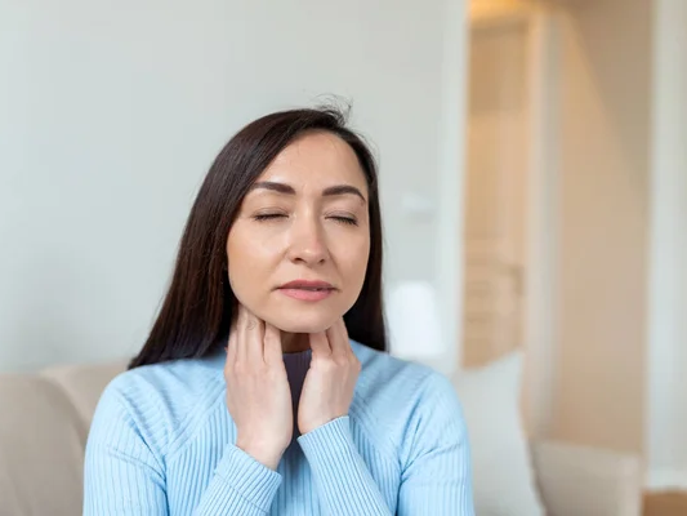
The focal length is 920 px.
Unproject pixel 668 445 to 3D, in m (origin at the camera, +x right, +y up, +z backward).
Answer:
(1.60, -0.92, -4.56)

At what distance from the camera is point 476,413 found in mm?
2229

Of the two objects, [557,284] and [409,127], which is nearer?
[409,127]

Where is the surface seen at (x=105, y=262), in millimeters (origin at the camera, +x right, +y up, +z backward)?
(-551, -10, -2124)

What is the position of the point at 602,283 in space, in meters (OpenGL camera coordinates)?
(1.33, -0.13, -4.77)

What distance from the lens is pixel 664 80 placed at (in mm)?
4578

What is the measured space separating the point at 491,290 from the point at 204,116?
2.97m

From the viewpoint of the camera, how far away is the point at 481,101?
5.08 metres

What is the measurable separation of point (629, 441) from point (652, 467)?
16 cm

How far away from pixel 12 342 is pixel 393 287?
5.10 ft

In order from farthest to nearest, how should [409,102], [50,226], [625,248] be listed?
[625,248] > [409,102] > [50,226]

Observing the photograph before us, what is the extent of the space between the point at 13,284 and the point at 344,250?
40.6 inches

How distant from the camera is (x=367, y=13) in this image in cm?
309

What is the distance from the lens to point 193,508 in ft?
3.67

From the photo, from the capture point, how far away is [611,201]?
15.5 ft

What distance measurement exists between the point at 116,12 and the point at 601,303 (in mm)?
3328

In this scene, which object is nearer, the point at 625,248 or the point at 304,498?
the point at 304,498

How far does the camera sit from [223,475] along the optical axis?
1.07 m

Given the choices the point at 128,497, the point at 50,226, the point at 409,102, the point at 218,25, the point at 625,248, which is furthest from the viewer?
the point at 625,248

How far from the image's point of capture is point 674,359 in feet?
15.0

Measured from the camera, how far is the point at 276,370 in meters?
1.12

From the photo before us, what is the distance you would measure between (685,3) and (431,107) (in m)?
1.90
